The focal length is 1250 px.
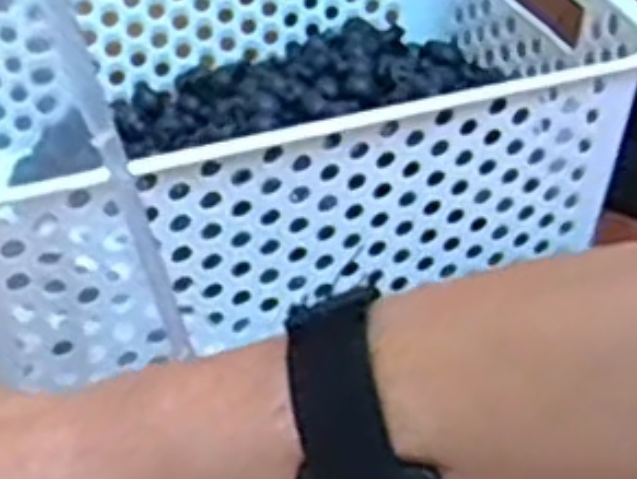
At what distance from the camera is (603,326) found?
27.5 centimetres

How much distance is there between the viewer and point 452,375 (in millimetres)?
288

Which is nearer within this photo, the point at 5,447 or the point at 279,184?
the point at 5,447

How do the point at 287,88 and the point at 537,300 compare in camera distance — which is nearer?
the point at 537,300

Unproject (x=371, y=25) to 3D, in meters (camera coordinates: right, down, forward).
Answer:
(0.028, -0.112, 0.652)

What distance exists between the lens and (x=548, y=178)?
50.7 cm

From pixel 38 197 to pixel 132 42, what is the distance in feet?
0.698

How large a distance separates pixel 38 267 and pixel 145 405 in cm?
13.1

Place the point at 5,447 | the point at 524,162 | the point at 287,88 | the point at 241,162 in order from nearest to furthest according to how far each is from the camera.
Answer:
the point at 5,447 < the point at 241,162 < the point at 524,162 < the point at 287,88

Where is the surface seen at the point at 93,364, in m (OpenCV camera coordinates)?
(-0.083, 0.046, 0.474)

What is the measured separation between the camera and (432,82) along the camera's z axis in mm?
605

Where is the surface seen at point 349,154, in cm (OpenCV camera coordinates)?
(1.1, -3.1, 45.8)

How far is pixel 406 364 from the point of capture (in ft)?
0.962

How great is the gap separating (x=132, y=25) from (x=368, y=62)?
11.3cm

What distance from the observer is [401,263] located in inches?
19.98

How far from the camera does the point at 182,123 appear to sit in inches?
23.93

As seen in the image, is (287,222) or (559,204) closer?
(287,222)

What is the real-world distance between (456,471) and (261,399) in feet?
0.167

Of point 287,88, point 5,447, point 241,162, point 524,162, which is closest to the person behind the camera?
point 5,447

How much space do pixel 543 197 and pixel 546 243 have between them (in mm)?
25

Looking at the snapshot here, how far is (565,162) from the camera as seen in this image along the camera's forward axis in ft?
1.658

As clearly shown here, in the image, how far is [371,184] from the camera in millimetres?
472

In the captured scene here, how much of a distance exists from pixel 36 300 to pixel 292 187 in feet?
0.319
